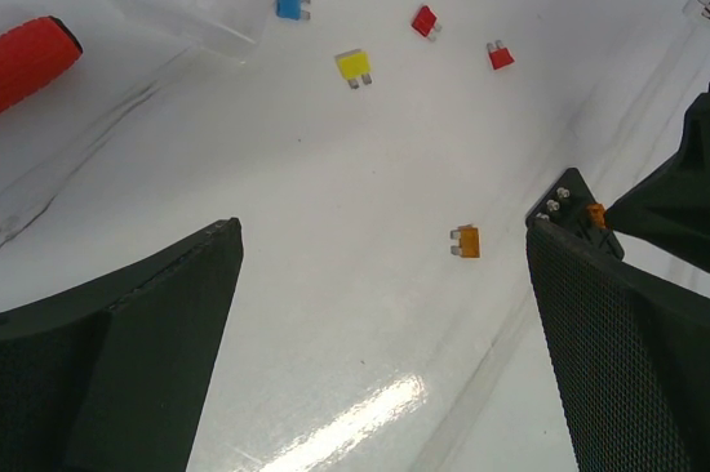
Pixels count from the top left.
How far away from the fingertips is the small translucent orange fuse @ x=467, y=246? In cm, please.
17.8 cm
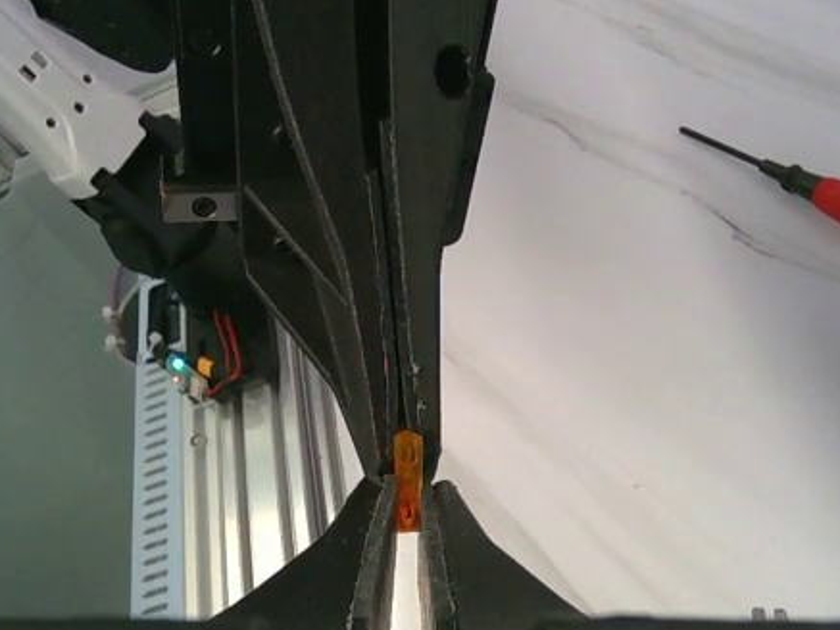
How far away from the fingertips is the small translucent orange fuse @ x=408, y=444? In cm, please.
1.1 cm
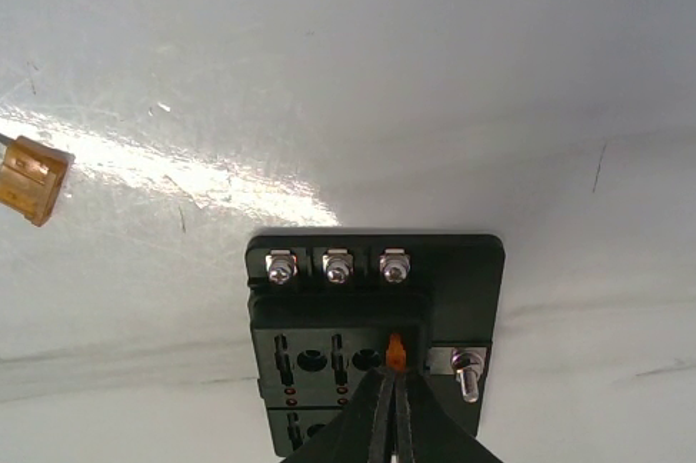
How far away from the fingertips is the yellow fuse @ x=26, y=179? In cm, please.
10.1 cm
